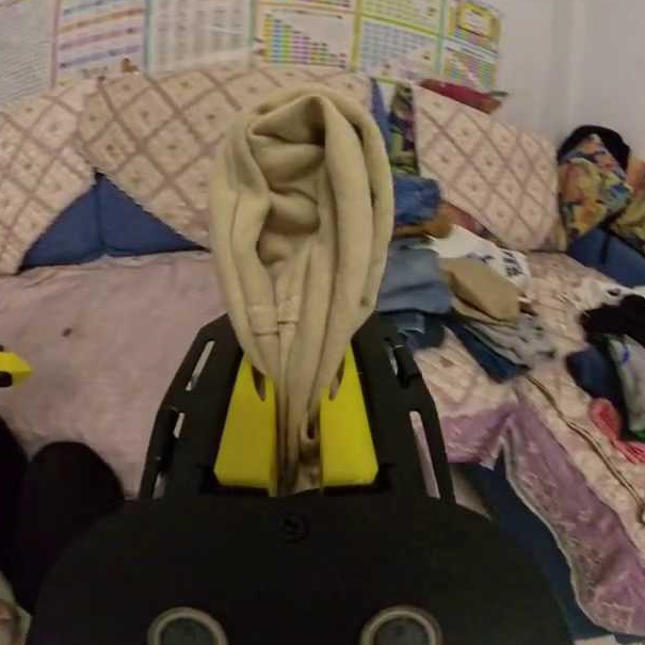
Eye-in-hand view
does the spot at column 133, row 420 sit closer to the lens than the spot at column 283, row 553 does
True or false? False
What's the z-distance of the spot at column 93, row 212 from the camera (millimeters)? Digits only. 814
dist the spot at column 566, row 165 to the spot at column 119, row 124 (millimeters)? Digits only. 1915
